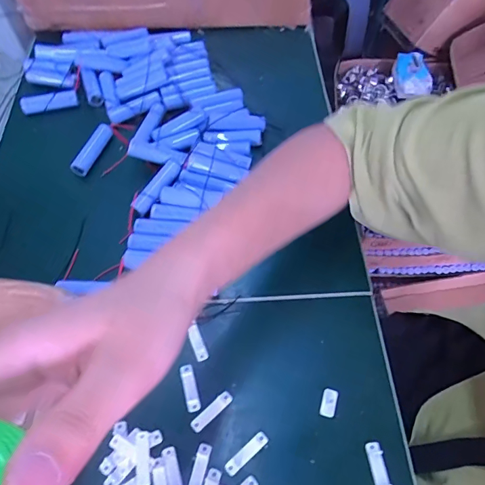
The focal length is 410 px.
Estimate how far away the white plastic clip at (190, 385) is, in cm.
33.8
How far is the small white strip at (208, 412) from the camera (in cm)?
32.8
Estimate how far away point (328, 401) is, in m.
0.33
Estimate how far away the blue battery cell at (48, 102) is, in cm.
50.5
